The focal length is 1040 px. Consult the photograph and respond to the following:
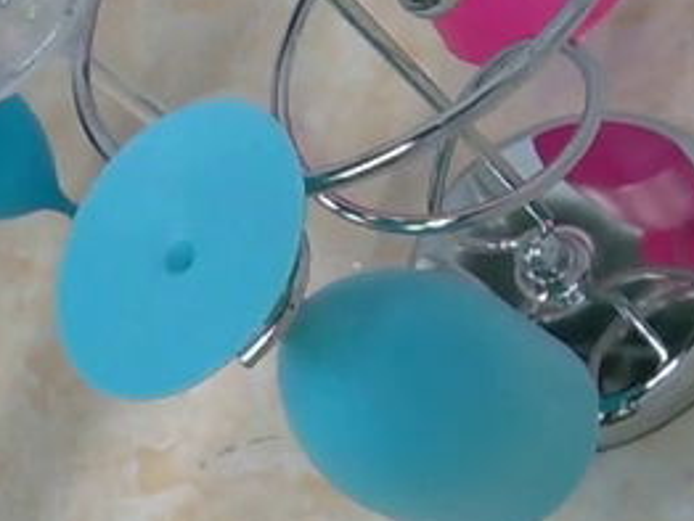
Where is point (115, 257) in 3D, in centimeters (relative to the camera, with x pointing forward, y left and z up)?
(25.5, 5.7, 0.1)

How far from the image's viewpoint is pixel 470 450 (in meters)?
0.30

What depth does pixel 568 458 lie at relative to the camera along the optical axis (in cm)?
33.1

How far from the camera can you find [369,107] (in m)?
0.56

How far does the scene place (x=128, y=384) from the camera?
0.761 feet

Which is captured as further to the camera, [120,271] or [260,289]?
[120,271]

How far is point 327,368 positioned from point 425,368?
2.7 cm

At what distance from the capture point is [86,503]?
552 mm

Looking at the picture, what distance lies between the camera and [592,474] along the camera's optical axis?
0.42 metres

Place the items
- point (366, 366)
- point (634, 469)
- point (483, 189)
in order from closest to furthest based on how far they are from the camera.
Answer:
point (366, 366), point (634, 469), point (483, 189)

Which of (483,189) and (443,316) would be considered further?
(483,189)

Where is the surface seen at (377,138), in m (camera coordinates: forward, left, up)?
(0.547, -0.014, 0.060)

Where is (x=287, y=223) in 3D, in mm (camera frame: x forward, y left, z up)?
(226, 13, 8)

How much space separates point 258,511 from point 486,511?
0.640ft

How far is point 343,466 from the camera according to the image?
30.1 centimetres

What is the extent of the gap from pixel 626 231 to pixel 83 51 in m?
0.23

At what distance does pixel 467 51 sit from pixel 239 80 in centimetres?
22.2

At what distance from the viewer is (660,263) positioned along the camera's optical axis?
16.58 inches

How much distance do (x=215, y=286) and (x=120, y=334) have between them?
2.8 centimetres

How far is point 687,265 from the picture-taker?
418 mm

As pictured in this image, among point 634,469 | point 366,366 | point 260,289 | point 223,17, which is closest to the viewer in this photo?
point 260,289

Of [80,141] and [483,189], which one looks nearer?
[483,189]

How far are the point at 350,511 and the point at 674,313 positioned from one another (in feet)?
0.53
